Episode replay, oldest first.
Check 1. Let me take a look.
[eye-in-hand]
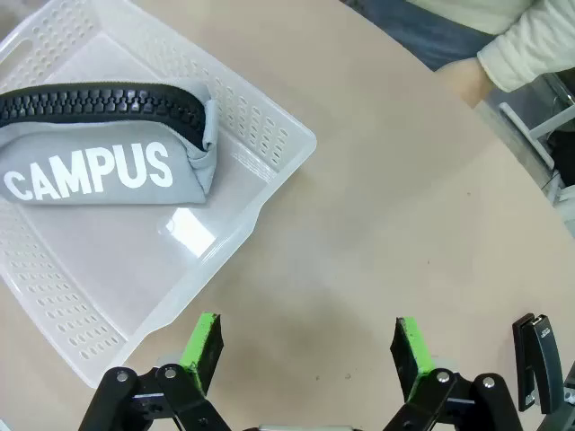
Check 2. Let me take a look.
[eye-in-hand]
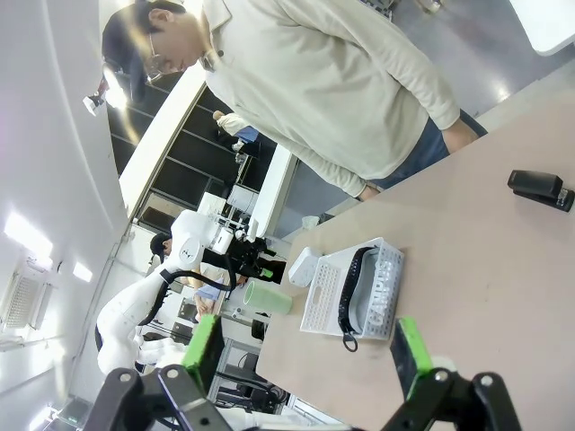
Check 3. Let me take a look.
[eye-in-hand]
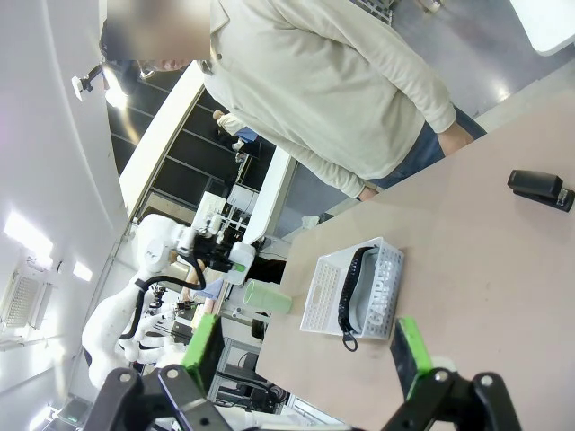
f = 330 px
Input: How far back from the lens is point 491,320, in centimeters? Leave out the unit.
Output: 41.5
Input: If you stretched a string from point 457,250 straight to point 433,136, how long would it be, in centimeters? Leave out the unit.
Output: 33.2
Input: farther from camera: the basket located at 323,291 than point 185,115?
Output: no
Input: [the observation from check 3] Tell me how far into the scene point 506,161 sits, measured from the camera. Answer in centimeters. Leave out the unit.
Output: 48.1
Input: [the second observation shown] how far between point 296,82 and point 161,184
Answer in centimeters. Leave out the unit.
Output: 460.4
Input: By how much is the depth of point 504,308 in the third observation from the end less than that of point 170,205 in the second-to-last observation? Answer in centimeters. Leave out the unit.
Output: 470.4
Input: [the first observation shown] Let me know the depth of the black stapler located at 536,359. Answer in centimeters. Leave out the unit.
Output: 20.9
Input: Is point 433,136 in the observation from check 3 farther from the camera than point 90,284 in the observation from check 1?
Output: yes
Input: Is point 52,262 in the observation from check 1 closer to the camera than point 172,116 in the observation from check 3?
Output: yes
